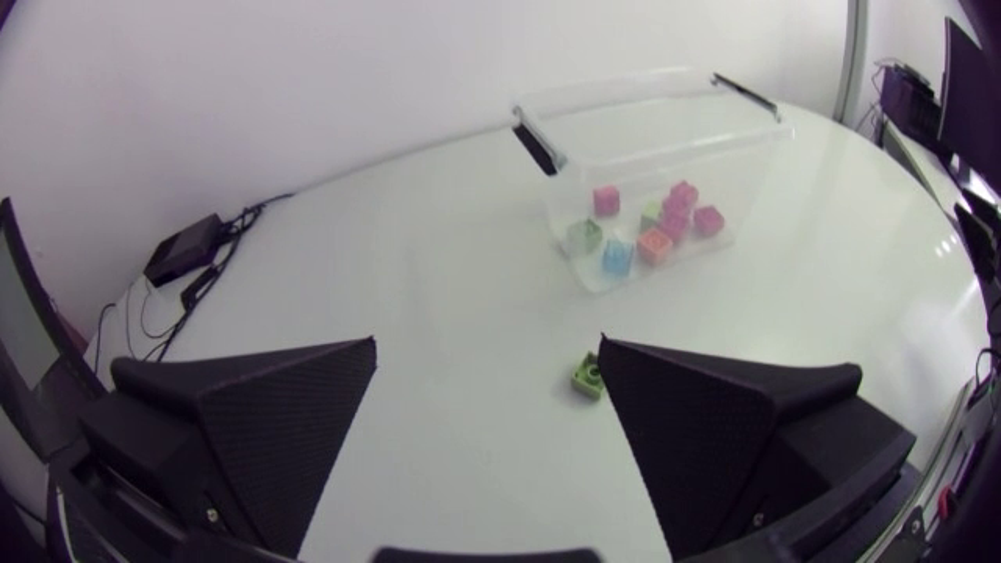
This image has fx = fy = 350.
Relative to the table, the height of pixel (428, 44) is 8.2 inches.
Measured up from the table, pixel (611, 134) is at 3.9 inches.
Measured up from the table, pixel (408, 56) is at 7.8 inches.
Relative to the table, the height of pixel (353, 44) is 10.0 inches.
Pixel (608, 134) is 4.0 inches above the table.
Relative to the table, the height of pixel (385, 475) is 0.0 inches.
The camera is 12.3 inches above the table.
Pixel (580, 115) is 5.4 inches above the table.
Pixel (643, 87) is 6.3 inches above the table.
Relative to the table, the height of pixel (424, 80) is 5.6 inches.
